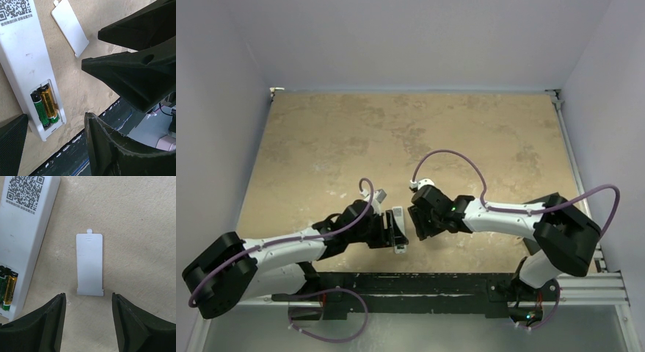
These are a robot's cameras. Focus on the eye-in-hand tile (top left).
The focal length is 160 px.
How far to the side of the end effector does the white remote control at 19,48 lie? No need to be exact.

1 inch to the left to line up with the white remote control at 19,48.

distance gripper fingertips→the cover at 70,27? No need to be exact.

4 inches.

